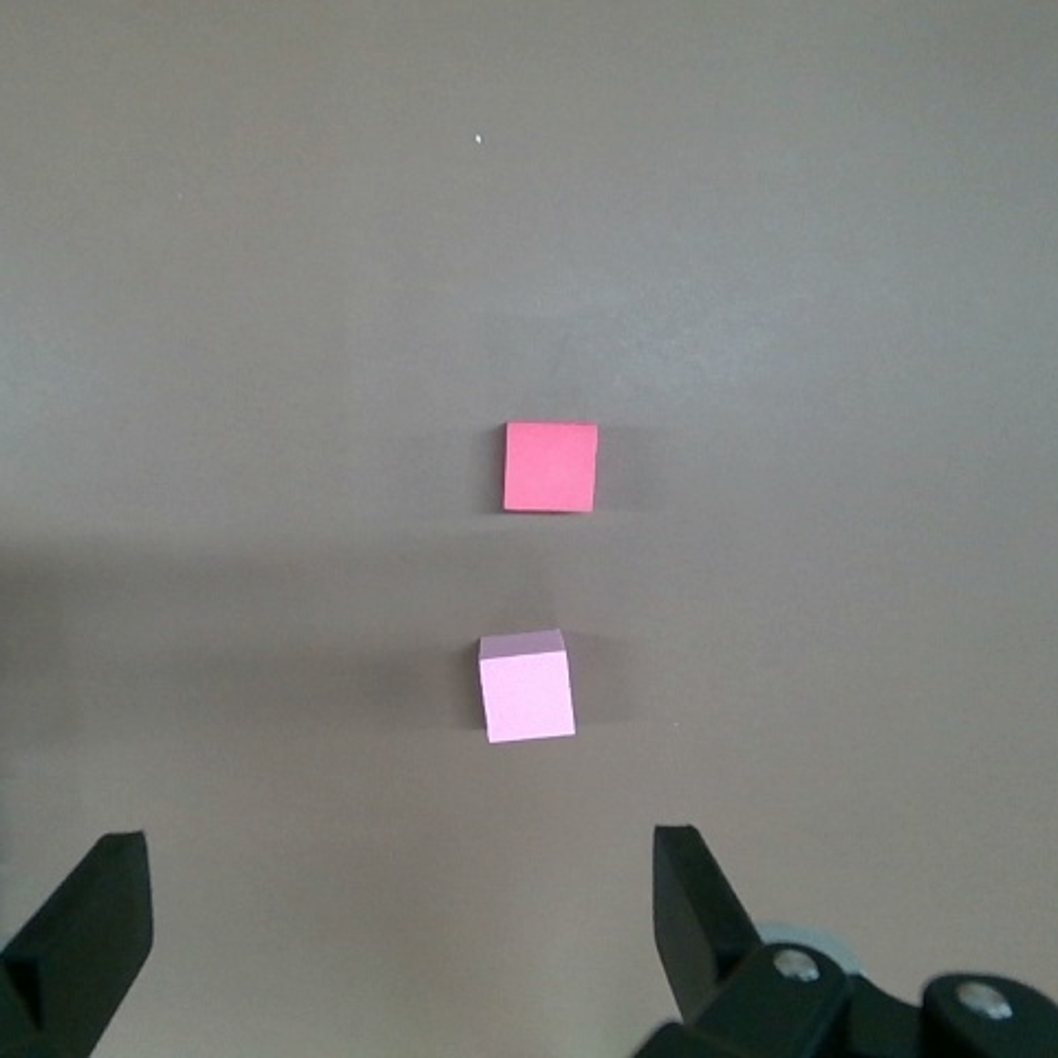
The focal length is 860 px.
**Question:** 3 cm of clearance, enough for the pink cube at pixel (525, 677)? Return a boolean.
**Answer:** false

